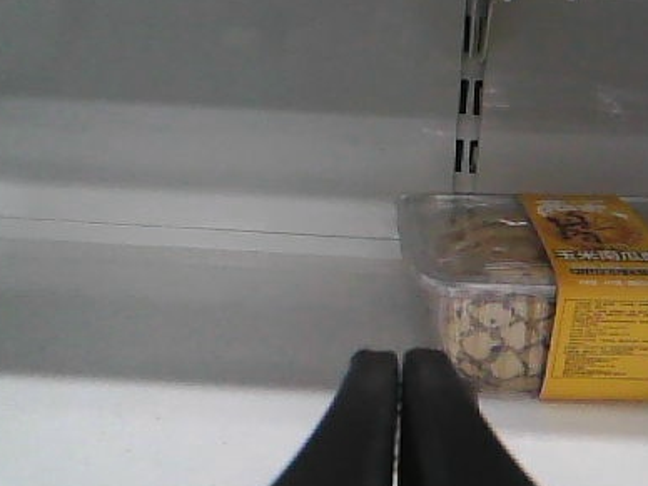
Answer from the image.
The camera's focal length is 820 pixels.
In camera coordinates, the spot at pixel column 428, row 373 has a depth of 11 cm.
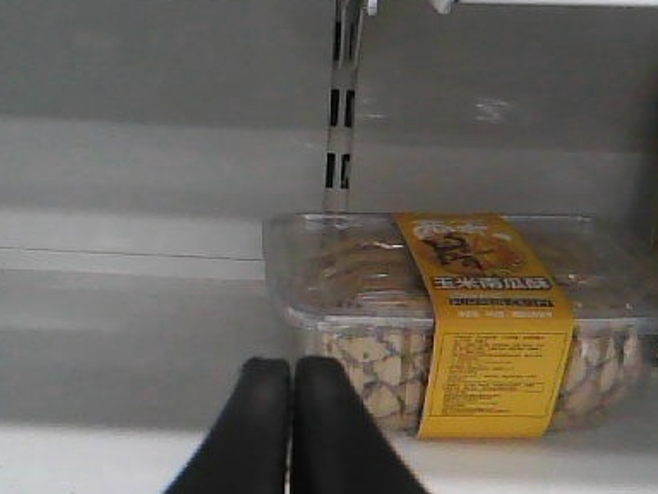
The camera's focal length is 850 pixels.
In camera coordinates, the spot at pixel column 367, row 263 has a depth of 51 cm.
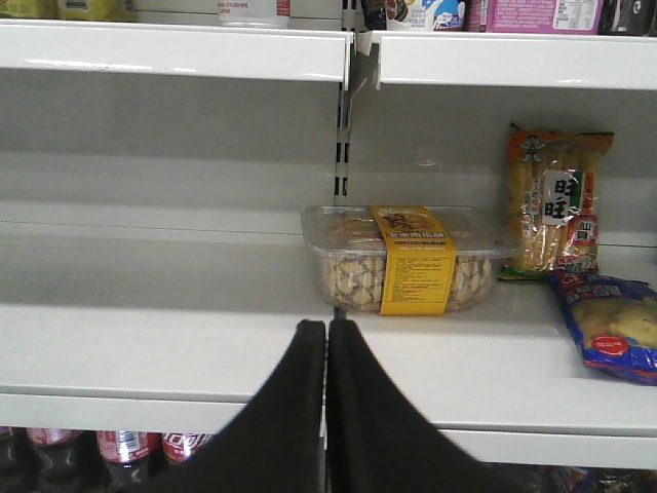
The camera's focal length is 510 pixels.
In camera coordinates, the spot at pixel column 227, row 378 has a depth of 47 cm.
